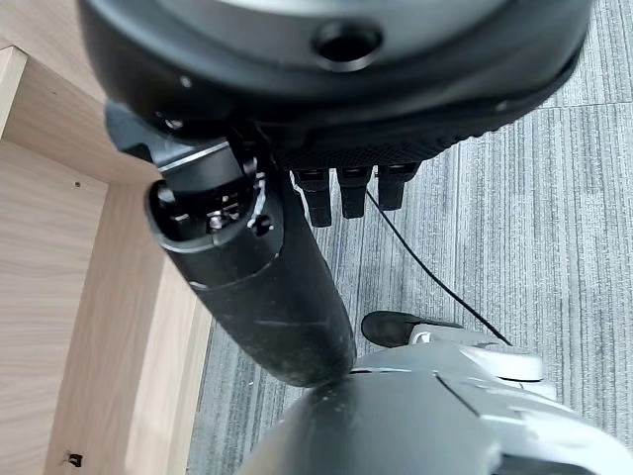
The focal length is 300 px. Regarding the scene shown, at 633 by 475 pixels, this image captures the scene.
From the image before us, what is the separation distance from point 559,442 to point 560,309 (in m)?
0.518

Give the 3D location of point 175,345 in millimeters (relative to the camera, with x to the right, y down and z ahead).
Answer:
(-280, 194, 598)

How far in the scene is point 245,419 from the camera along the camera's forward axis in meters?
0.591

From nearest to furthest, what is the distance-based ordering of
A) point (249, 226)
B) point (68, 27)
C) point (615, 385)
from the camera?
point (249, 226)
point (68, 27)
point (615, 385)

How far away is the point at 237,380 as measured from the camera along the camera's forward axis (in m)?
0.611

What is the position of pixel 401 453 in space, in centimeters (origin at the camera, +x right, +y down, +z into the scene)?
(2.3, 5.7, 8.3)

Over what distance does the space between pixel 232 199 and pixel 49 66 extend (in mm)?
440

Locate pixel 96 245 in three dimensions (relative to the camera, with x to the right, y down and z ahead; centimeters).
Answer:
(-52.4, -0.7, 71.6)

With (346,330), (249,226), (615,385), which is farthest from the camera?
(615,385)

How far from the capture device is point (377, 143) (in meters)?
0.065

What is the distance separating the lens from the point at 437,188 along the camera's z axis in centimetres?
57.9

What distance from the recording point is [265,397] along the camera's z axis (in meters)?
0.587

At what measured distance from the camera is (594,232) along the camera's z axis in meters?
0.509

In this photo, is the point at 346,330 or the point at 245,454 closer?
the point at 346,330

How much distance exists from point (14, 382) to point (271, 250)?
2.645ft

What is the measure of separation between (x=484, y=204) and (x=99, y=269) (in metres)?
0.835

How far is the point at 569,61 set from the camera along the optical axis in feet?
0.162

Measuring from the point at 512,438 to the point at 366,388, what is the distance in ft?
0.157

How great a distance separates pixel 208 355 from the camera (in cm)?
64.1

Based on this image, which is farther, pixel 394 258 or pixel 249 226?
pixel 394 258

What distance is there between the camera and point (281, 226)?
67mm

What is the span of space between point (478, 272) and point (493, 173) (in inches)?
7.43

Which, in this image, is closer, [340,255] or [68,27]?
[68,27]
